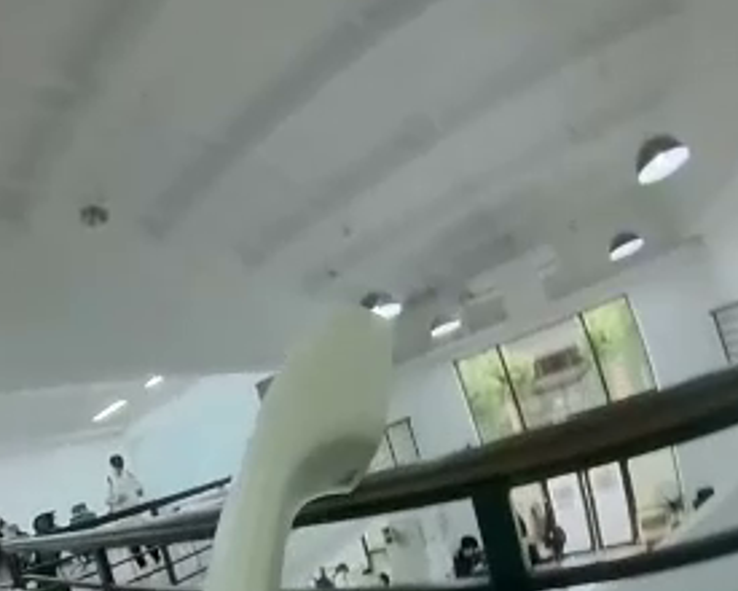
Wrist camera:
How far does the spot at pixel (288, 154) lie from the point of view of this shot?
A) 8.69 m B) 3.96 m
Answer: B)
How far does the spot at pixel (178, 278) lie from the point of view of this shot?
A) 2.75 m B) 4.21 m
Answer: B)
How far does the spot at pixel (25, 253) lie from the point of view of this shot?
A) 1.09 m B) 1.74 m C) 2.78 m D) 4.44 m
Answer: C)
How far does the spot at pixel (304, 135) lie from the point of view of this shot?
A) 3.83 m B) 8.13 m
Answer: A)
